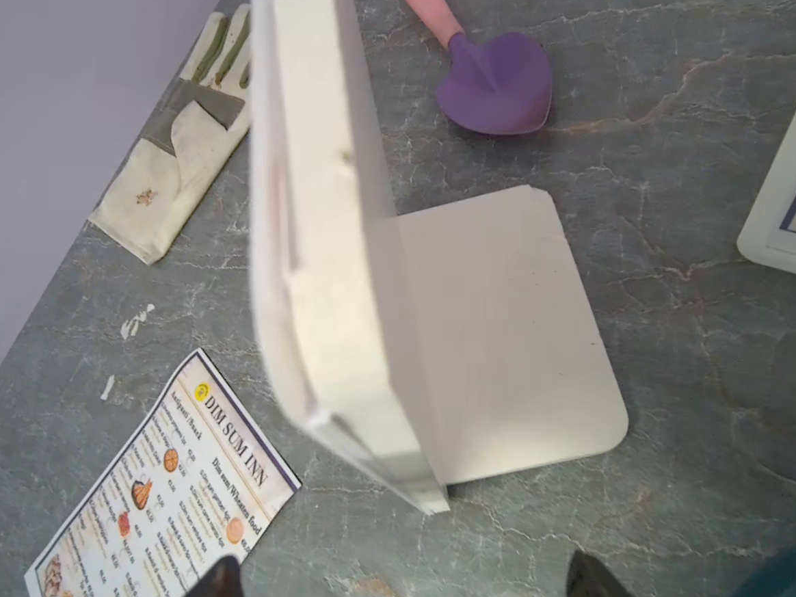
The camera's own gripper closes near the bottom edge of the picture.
the purple trowel at (496, 89) L/R of the fingertips: right
the white plastic menu holder at (501, 362) L/R of the fingertips: right
the DIM SUM INN sheet at (195, 485) L/R of the fingertips: left
TCP vertical move in camera frame for the purple trowel at (496, 89): up
